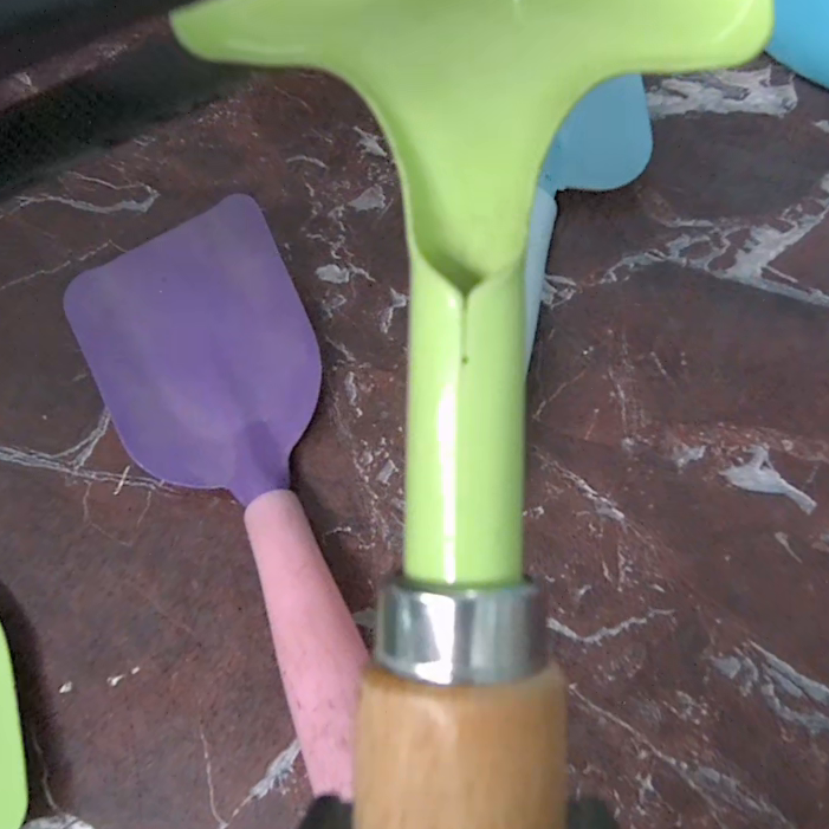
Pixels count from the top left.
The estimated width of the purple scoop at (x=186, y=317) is 7.0cm.
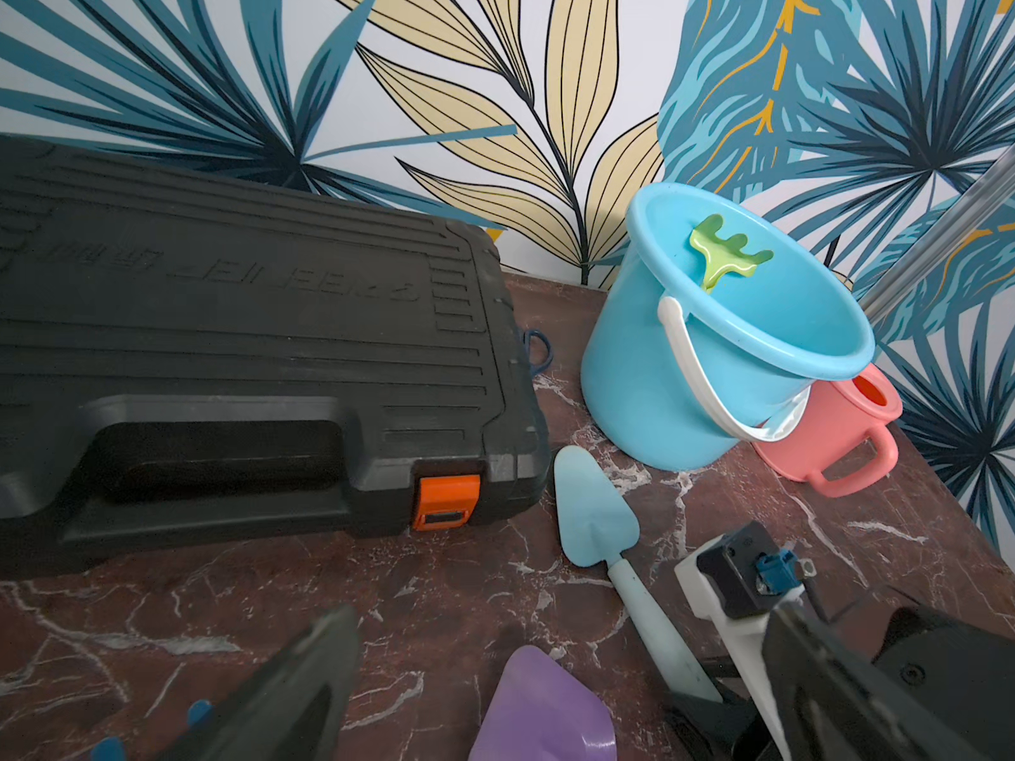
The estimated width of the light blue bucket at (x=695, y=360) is 18.2cm.
